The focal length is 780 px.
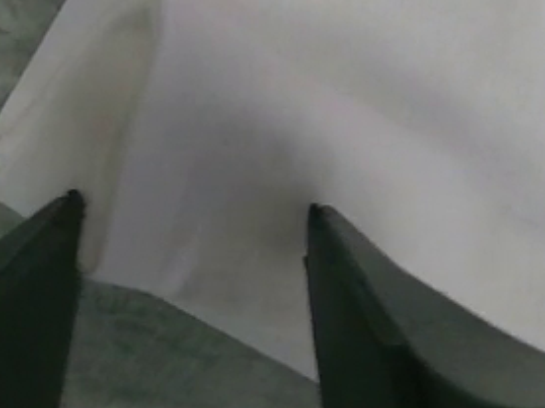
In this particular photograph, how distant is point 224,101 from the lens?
15.6 cm

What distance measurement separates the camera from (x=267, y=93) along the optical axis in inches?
6.22

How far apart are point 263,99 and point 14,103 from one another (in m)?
0.05

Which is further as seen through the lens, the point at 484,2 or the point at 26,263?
the point at 484,2

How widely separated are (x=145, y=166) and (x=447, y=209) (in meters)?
0.07

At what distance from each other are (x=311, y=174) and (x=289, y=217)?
11mm

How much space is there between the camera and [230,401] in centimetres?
18.5

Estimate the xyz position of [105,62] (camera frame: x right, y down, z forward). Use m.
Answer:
(-0.033, -0.028, 0.149)

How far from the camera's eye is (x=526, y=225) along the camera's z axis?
0.626 ft

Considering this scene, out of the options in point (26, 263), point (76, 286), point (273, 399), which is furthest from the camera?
point (273, 399)

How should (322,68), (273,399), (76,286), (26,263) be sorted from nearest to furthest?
1. (26,263)
2. (76,286)
3. (322,68)
4. (273,399)

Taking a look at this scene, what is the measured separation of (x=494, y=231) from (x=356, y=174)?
41 mm

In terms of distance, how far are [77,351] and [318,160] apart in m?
0.07

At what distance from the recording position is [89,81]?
0.15 meters

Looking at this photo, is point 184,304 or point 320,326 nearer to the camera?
point 320,326

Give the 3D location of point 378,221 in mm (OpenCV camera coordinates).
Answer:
(23, 4, 174)

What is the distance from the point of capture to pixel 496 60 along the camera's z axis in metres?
0.17

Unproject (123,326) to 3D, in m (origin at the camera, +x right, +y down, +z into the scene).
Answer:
(-0.033, 0.027, 0.172)

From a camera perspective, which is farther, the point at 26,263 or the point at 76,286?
the point at 76,286

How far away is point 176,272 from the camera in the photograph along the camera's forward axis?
16.6 cm

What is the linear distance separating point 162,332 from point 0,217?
4.4cm

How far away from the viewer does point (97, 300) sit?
168 millimetres

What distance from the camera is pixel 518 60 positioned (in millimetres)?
176
